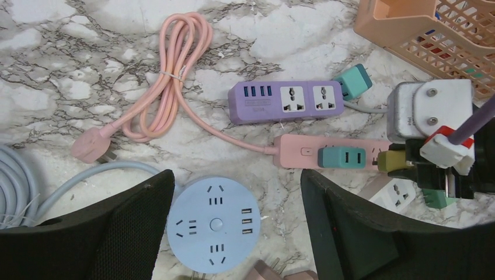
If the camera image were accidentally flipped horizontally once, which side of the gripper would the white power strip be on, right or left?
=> left
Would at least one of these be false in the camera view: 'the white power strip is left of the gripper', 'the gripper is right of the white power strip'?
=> yes
